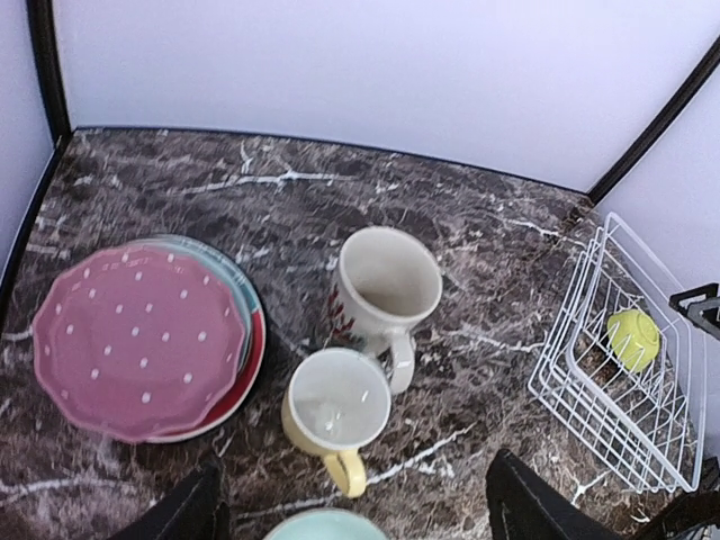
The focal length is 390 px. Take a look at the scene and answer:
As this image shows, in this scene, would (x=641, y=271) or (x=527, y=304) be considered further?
(x=641, y=271)

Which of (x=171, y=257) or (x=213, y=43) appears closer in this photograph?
(x=171, y=257)

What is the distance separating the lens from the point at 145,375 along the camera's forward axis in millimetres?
287

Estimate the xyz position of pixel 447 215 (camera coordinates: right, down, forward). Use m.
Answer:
(0.155, -0.089, 0.600)

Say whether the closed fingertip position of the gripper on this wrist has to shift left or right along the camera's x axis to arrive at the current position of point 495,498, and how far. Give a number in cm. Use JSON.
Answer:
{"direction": "right", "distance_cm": 3.5}

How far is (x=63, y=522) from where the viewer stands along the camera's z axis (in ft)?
0.752

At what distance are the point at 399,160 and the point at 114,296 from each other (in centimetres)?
49.7

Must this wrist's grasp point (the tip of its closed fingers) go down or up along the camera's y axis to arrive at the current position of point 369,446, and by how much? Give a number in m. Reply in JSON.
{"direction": "down", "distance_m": 0.123}

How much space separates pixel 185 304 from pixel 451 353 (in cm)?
31.2

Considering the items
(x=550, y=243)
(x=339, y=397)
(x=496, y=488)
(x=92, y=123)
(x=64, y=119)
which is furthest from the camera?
(x=550, y=243)

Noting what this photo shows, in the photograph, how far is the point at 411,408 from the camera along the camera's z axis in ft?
1.318

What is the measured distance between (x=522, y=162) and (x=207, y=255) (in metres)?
0.679

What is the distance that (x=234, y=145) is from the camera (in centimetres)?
54.6

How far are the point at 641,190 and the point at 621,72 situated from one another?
1.061ft

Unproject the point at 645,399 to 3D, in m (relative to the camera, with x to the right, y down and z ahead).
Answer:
(0.517, 0.225, 0.514)

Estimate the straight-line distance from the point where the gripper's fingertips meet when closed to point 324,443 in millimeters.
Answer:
180

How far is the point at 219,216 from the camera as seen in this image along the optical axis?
467 millimetres

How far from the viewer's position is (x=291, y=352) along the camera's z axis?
0.398m

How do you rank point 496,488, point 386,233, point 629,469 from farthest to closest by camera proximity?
point 629,469 → point 386,233 → point 496,488

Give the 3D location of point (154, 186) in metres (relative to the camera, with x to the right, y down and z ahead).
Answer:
(-0.261, -0.114, 0.462)

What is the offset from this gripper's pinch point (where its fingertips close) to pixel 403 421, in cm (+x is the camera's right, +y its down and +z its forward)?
(5.4, 10.6, 29.8)

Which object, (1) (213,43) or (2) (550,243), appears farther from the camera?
(2) (550,243)

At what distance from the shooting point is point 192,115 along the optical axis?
0.548m

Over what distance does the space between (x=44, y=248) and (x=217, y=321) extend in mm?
258

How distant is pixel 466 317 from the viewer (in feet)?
1.622

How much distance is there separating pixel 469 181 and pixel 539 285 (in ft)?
0.749

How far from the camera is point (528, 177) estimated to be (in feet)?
2.639
